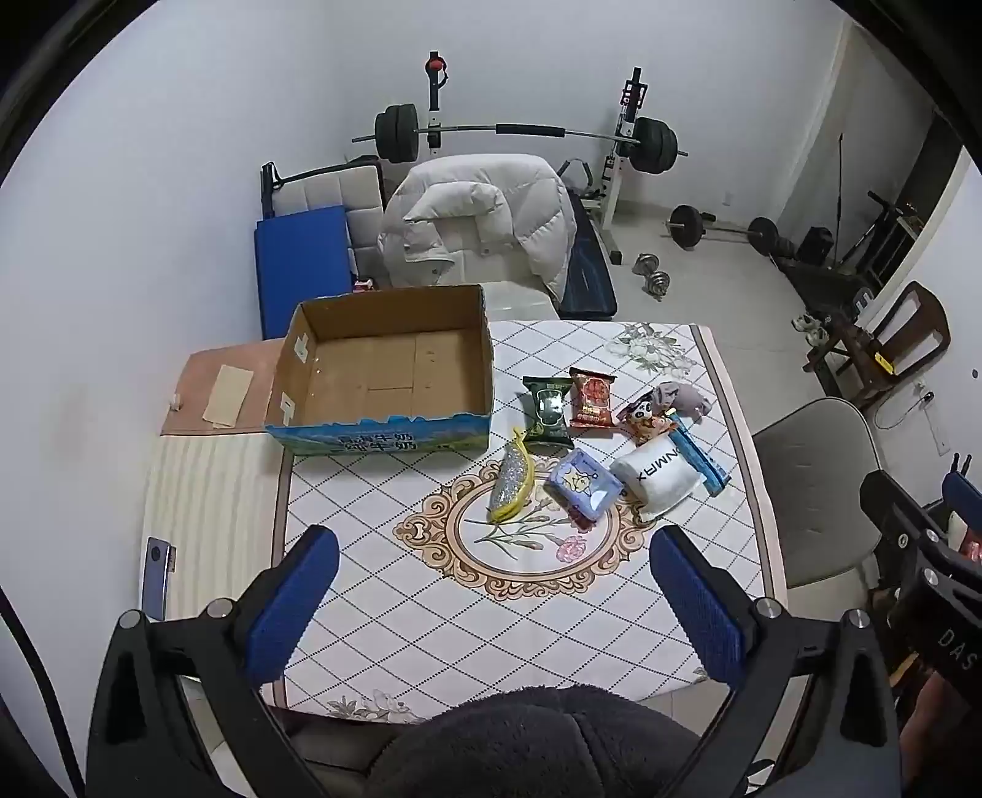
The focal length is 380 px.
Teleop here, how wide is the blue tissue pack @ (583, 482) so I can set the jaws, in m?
0.095 m
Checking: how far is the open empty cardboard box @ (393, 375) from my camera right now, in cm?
About 61.4 cm.
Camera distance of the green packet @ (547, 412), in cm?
The camera is 55.3 cm from the green packet @ (547, 412).
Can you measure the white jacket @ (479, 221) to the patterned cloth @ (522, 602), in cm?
The distance is about 93.3 cm.
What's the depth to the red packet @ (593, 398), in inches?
22.7 in.
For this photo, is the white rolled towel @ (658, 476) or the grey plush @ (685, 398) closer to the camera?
Closer: the white rolled towel
